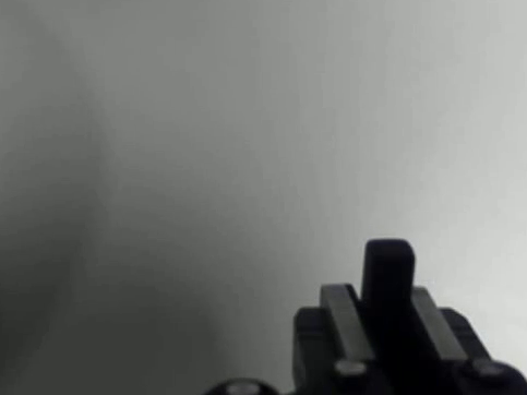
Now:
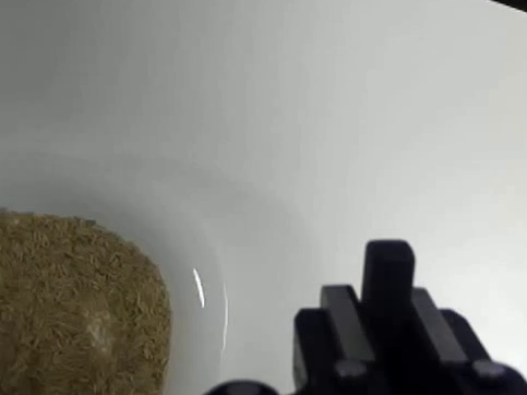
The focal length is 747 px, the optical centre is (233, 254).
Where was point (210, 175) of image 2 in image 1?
out of view
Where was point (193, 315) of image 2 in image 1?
out of view
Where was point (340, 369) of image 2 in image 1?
on the gripper
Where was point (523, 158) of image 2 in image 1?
[453, 59]
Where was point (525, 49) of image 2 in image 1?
out of view
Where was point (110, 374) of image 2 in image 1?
out of view
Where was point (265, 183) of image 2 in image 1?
out of view
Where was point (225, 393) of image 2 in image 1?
on the gripper
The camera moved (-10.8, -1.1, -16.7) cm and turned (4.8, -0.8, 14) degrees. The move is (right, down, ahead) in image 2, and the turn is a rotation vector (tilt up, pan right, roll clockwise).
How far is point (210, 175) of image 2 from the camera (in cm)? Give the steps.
In image 1: out of view, so can't triangulate
Depth by eye ~ 46.4 cm
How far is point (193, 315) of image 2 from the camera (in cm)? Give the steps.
In image 1: out of view, so can't triangulate
Depth by eye ~ 43.4 cm
